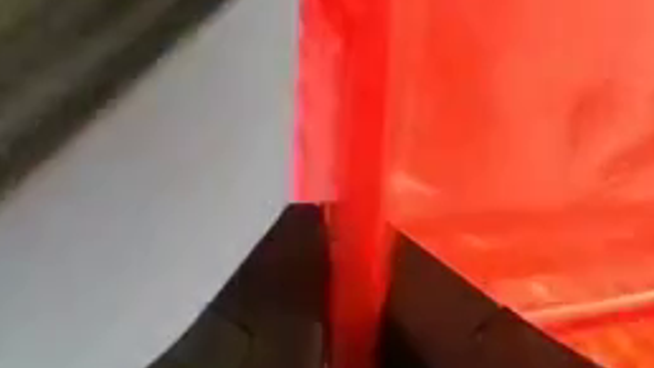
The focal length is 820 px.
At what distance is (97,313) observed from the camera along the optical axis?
0.237m

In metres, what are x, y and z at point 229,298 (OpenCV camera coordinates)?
(-0.009, 0.010, 0.077)

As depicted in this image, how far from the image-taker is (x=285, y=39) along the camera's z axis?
28.0cm

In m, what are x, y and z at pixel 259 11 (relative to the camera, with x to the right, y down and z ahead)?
(-0.023, -0.058, 0.270)

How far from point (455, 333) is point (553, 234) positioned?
8.8 cm

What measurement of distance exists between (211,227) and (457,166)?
0.138 metres

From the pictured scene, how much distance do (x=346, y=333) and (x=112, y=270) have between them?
17.0 cm

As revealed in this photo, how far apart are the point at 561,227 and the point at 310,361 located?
9.9 cm

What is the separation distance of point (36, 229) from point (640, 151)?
5.96 inches

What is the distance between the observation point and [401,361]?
74mm

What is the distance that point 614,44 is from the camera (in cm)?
14.2

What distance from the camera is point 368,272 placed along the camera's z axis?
82 millimetres

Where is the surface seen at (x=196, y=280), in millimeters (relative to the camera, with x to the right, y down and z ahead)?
(-42, 30, 263)

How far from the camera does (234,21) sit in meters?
0.263

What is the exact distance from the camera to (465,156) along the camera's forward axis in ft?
0.471

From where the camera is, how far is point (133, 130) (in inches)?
9.40

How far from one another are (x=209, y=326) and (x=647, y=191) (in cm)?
11.1

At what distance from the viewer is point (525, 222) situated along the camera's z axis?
0.152m
